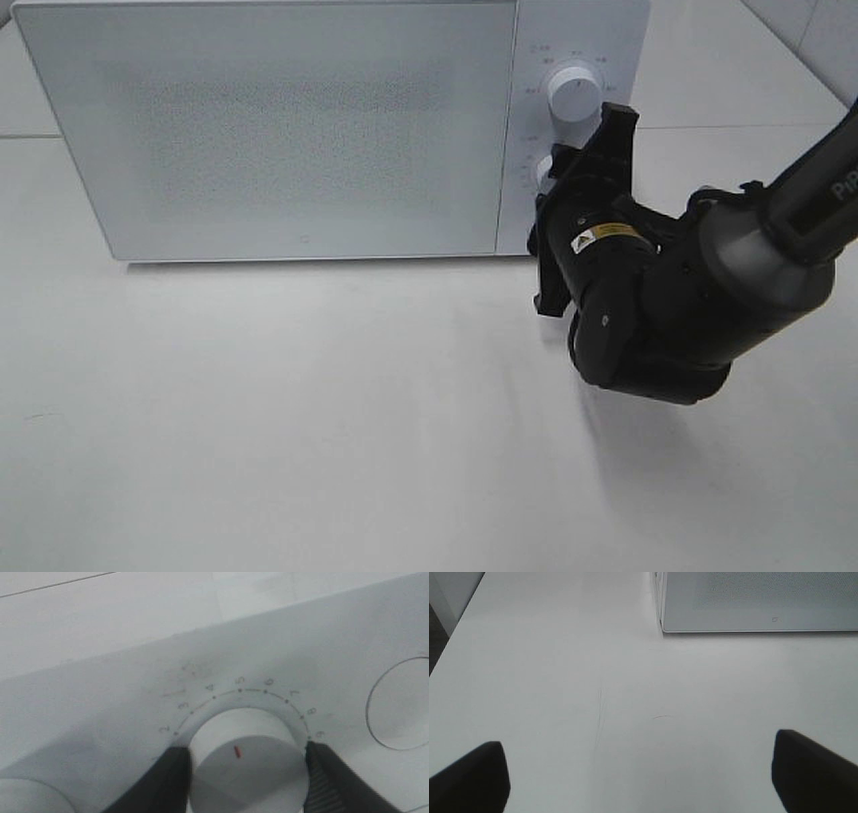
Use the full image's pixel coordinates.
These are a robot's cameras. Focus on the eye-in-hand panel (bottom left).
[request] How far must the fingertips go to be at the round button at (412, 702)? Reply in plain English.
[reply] The straight-line distance between the gripper tips and the round button at (412, 702) is 6.3 cm.
